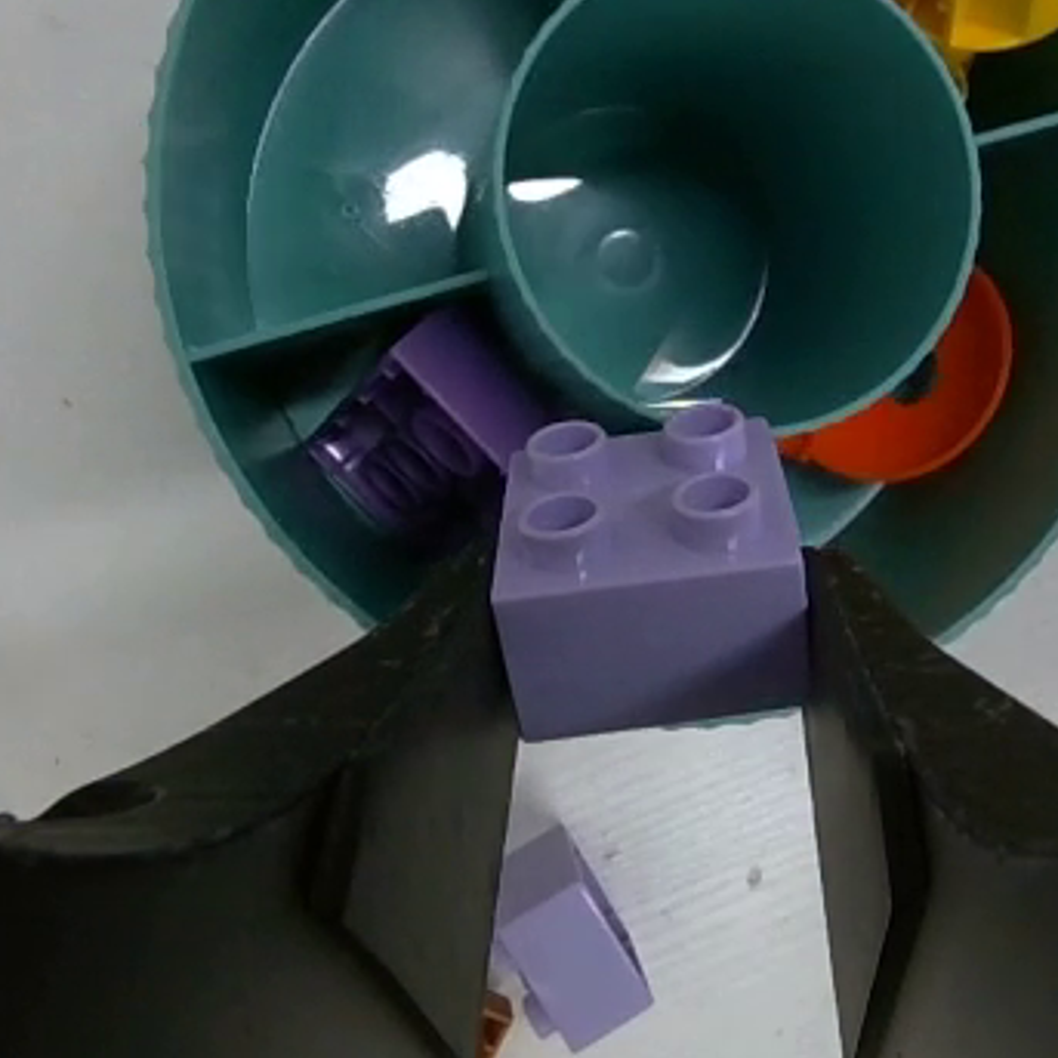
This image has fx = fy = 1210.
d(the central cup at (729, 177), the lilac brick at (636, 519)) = 11.2 cm.
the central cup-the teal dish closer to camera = The teal dish.
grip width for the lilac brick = 3.2 cm.
